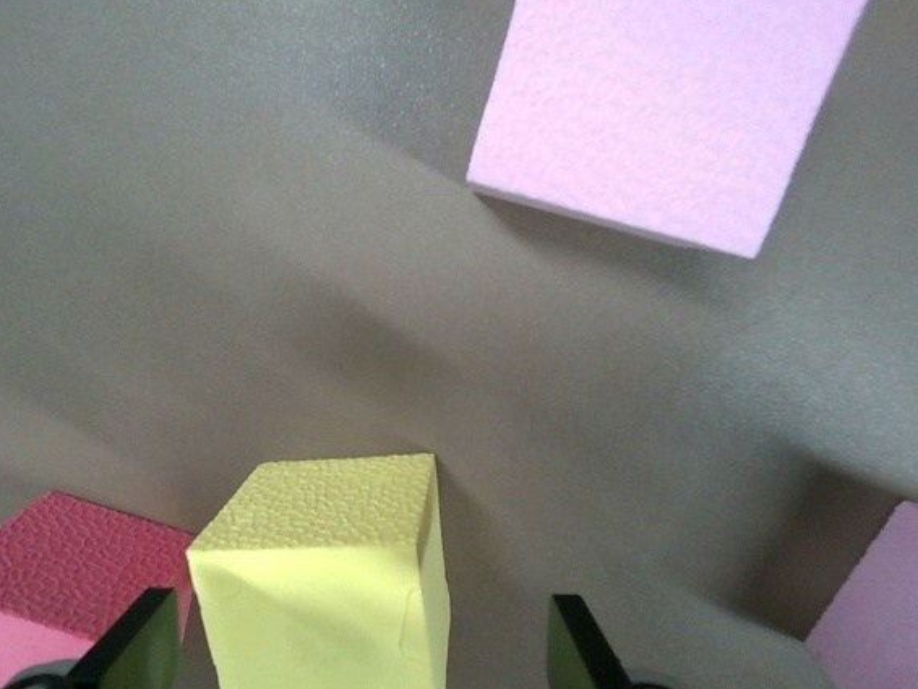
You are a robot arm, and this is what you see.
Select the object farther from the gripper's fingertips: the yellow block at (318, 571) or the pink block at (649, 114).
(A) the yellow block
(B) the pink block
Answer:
B
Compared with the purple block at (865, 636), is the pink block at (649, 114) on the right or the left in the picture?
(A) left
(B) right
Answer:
A
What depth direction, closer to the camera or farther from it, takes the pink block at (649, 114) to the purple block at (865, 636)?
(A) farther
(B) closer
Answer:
A
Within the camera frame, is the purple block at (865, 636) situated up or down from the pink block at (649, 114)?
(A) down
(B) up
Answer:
A
